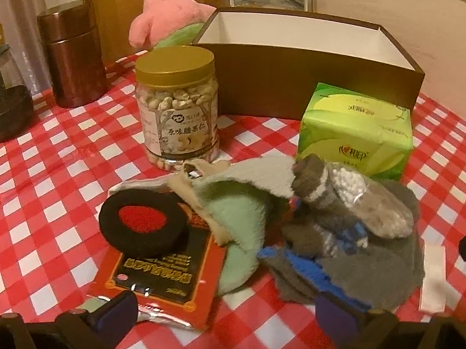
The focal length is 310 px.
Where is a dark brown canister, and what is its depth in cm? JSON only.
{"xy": [68, 28], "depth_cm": 40.4}
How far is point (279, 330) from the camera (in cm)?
26.1
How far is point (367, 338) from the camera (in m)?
0.077
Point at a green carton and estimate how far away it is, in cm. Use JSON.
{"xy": [361, 132], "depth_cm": 31.5}
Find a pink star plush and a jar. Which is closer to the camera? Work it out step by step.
Pink star plush: pixel (169, 11), depth ≈ 51.6 cm
Jar: pixel (176, 82), depth ≈ 30.6 cm
Comparison: 30.6 < 51.6
Closer: jar
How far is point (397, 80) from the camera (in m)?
0.366
